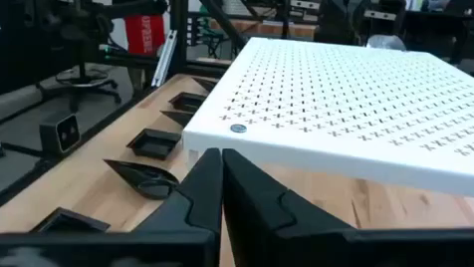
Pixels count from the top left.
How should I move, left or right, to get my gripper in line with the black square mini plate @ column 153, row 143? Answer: left
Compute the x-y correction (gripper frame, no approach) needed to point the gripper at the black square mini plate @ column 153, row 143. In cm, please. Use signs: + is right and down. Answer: [-7.3, 14.9]
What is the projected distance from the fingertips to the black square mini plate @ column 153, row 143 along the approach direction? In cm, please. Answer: 31.8
